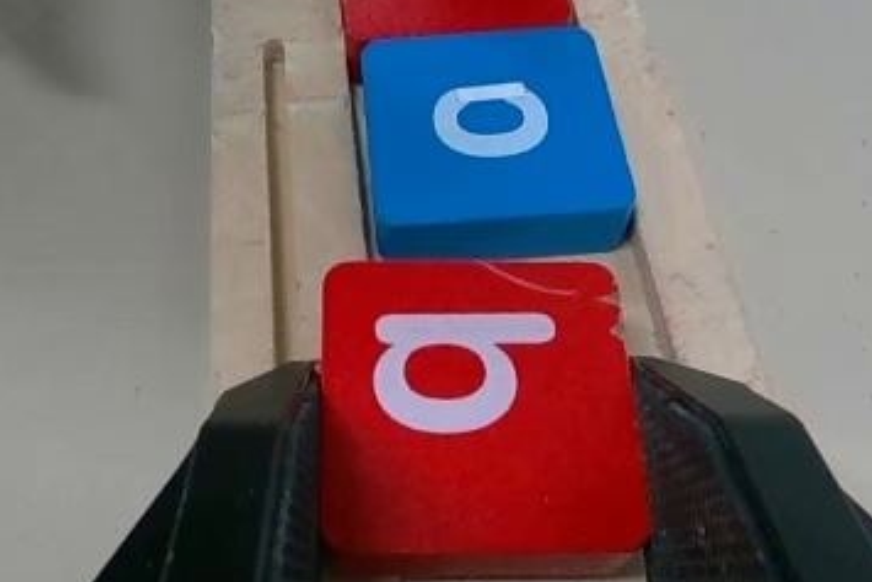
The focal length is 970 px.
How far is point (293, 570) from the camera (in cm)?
7.0
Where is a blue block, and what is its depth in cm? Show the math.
Location: (497, 151)
Edges: (367, 154), (619, 137)
Apparent size = sqrt((619 - 367)^2 + (154 - 137)^2) = 253 px
True size: about 3.0 cm
Depth = focal length * true size / apparent size = 970 * 3.0 / 253 = 11.5 cm
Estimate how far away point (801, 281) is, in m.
0.119
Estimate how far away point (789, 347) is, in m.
0.114
